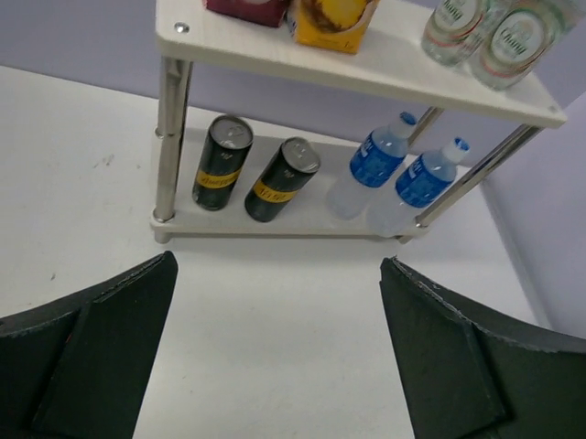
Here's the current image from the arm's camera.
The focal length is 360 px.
> Do we move right or left to line up with the leg near (176,70)?
left
> How far off are the gripper fingertips from the bottle near (381,153) (centimeters)? Digits only.
38.5
> How far is the fingertip position from the dark can near (294,165) (centimeters)? Digits only.
30.6
> Distance the end effector must still advance to draw level with the leg near (176,70) (centimeters)? Digits only.
21.8
